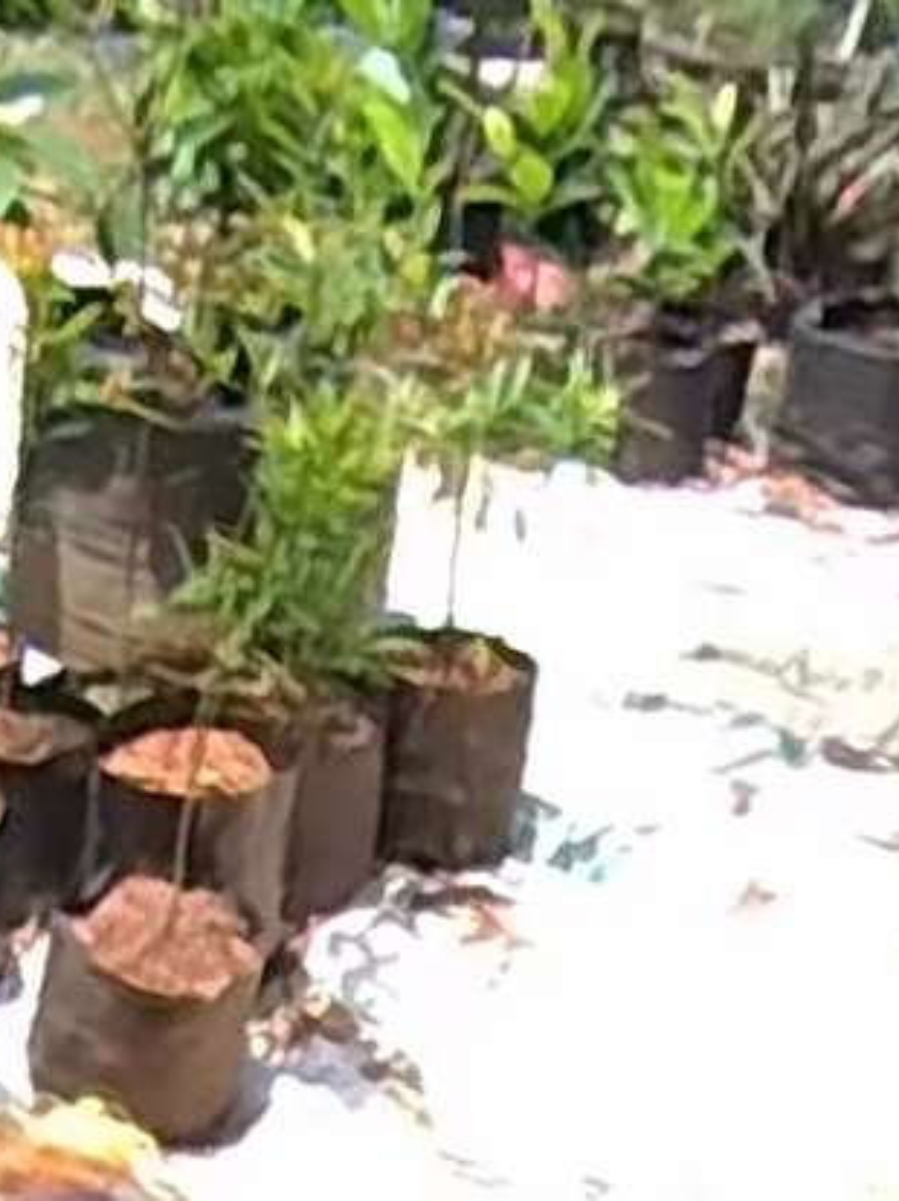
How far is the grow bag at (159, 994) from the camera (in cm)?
167.9
